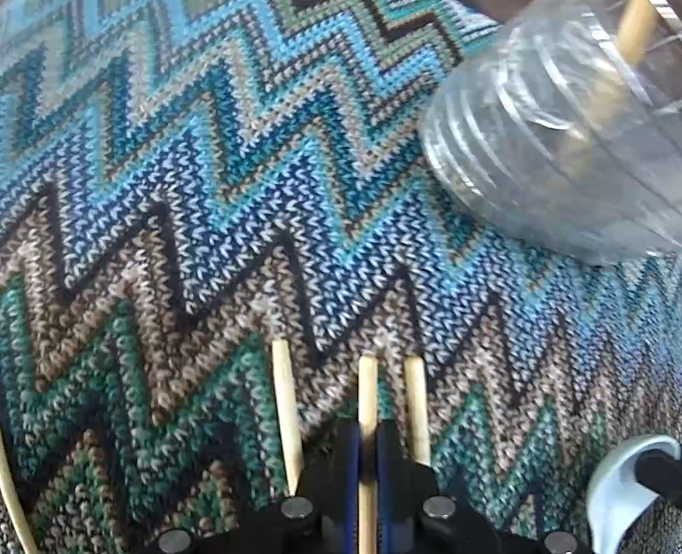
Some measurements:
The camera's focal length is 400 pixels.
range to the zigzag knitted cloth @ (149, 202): 11.6 centimetres
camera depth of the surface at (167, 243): 11.5 centimetres
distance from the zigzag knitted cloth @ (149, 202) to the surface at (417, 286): 9.5 centimetres
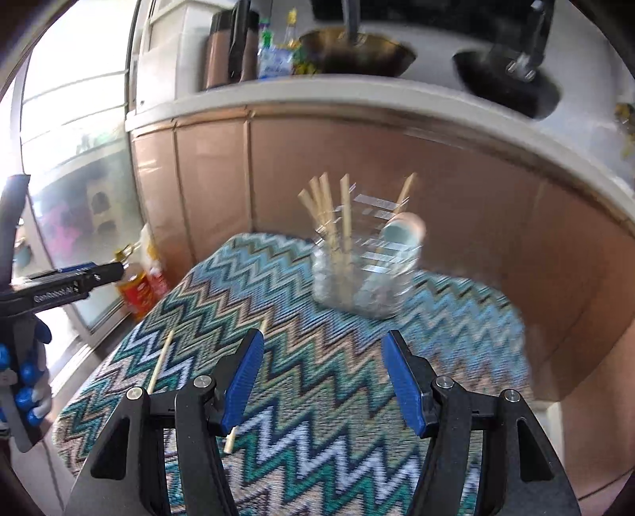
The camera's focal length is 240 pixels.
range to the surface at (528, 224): 32.4 centimetres
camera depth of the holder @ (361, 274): 32.0 centimetres
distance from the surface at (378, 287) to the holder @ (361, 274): 2.9 centimetres
